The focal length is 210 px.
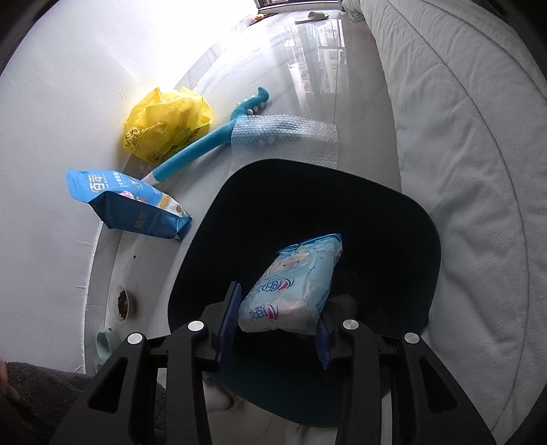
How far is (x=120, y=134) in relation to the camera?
56.4cm

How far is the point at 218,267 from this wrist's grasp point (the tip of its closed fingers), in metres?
0.128

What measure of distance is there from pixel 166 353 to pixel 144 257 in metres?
0.641

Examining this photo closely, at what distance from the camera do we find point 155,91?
20.84 inches

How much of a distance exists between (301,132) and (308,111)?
0.395 feet

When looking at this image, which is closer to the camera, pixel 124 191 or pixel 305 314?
pixel 305 314

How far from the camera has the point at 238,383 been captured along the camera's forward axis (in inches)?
6.13

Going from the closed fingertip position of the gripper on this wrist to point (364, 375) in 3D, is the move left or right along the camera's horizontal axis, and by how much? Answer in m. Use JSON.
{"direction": "right", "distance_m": 0.027}

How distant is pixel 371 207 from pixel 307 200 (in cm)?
6.9

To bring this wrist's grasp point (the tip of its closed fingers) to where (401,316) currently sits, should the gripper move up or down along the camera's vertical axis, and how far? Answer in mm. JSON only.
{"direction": "down", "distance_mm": 50}

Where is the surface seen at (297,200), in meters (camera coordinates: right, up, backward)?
(0.026, 0.033, -0.226)

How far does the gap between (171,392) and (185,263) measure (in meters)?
0.166

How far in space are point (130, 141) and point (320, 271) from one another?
755 millimetres

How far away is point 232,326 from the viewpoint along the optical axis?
0.088m

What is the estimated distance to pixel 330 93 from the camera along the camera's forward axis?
1.885 feet

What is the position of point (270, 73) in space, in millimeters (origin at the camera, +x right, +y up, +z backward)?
(-14, 655, -695)

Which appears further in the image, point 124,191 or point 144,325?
point 144,325

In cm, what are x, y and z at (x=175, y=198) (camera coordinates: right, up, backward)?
(-31.1, 10.3, -60.7)

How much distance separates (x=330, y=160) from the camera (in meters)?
0.495

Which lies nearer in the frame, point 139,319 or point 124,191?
point 124,191

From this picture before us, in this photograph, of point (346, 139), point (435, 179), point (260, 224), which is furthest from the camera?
point (346, 139)

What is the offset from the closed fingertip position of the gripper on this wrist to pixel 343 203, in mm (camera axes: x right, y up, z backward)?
(65, 63, -64)

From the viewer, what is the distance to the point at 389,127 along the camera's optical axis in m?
0.478

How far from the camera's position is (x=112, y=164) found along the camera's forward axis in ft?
1.880

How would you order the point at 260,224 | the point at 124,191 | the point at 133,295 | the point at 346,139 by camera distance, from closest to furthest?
the point at 260,224, the point at 124,191, the point at 346,139, the point at 133,295

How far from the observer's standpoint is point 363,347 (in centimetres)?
6.1

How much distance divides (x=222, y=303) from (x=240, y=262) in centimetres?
18.5
